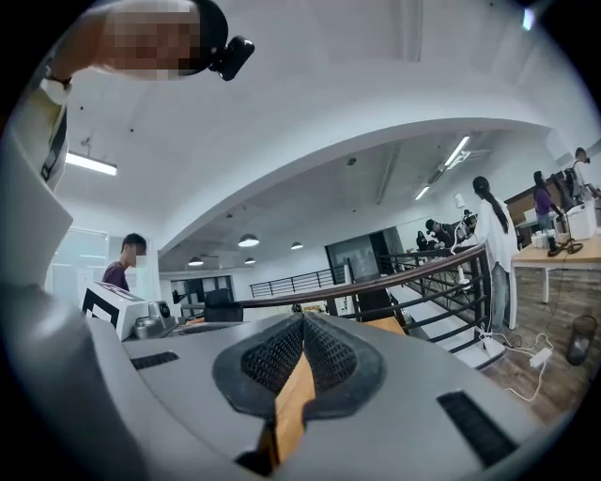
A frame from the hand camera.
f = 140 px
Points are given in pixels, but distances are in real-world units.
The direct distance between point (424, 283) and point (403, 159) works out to 350 cm.
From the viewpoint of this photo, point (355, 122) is 114 cm away.
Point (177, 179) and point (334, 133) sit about 322 cm from each other.
